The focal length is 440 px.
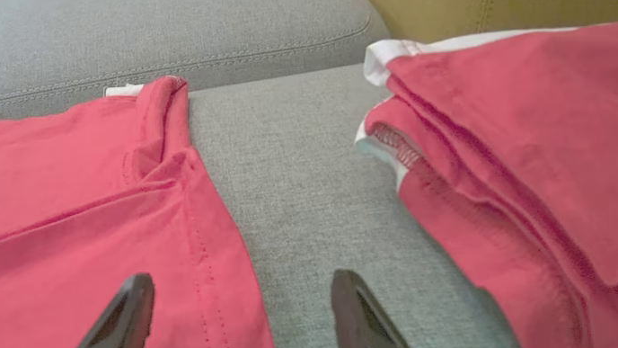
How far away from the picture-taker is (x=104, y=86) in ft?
1.38

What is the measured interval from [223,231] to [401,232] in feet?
0.21

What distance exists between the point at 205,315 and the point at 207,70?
0.35 meters

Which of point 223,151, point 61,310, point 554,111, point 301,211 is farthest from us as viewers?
point 223,151

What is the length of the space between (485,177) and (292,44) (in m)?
0.34

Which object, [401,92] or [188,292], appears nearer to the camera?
[188,292]

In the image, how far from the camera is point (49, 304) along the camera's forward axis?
0.430 ft

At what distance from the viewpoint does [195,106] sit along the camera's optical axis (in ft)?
0.89

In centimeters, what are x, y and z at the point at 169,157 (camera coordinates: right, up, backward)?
(-6.0, 0.7, -18.7)

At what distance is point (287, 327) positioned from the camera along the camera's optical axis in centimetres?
13.3

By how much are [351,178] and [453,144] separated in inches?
2.21

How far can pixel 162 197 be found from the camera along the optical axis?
0.17m

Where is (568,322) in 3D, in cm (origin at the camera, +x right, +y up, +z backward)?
(6.7, -3.9, -12.1)

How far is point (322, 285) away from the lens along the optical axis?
147 mm

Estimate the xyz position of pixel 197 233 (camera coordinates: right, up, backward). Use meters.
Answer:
(-0.038, -0.020, -0.148)

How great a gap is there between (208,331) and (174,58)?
364 mm

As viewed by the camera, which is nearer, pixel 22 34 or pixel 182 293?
pixel 182 293

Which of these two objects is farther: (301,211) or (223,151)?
(223,151)

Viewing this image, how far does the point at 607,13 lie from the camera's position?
45.2 cm

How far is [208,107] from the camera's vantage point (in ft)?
0.88

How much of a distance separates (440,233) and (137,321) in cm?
10.5

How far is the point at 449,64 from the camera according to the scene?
0.588 ft

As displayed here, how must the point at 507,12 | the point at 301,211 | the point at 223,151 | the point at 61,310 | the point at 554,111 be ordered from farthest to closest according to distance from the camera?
the point at 507,12 > the point at 223,151 > the point at 301,211 > the point at 554,111 > the point at 61,310
